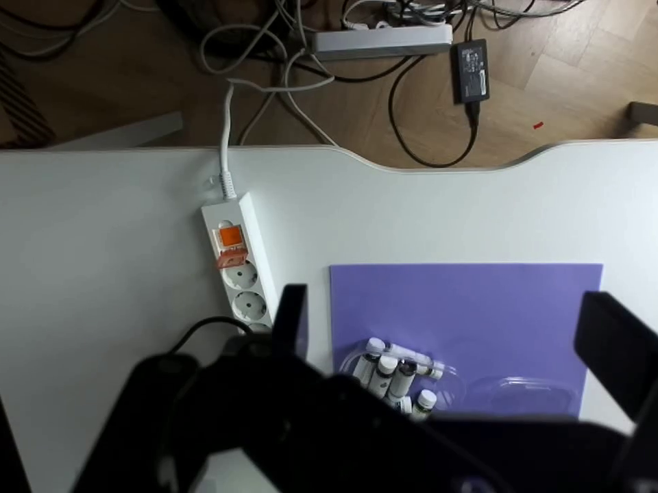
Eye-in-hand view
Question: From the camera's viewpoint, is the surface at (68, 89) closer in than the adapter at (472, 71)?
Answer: Nope.

